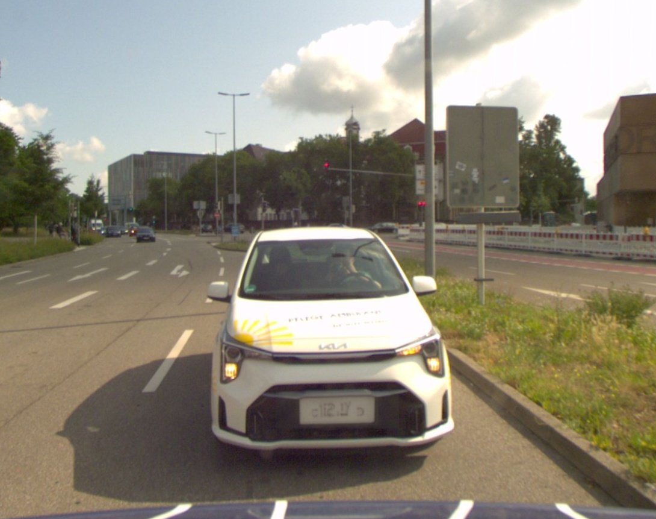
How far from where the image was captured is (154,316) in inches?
399

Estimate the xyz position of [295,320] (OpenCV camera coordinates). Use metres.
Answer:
(-0.26, 0.44, 4.01)

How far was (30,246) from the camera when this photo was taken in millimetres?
26255

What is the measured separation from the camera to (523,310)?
10338 mm

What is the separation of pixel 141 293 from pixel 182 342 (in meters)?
6.46

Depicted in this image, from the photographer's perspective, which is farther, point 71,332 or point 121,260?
point 121,260

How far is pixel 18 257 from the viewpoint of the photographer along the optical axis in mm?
23864

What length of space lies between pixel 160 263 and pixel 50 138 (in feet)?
38.2

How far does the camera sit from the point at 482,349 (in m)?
6.73

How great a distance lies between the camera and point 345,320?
3.87m

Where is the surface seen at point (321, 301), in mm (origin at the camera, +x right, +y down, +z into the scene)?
(-94, 361, 4875)

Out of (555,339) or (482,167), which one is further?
(482,167)

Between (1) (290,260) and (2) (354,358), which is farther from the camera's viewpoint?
(1) (290,260)

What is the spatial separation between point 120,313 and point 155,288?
4.05 metres

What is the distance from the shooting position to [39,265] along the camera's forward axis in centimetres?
2400

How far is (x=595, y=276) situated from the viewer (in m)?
16.8

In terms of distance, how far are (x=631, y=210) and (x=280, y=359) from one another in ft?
108

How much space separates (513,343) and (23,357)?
20.6 feet

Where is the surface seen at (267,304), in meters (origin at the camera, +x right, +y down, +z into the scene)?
(-0.61, 0.42, 5.21)

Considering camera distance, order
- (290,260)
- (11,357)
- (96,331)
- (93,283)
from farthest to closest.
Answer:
(93,283) → (96,331) → (11,357) → (290,260)

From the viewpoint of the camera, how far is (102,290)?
14402 millimetres

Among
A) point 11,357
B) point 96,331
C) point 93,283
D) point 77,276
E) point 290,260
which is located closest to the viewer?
point 290,260

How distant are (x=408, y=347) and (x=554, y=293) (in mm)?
10889
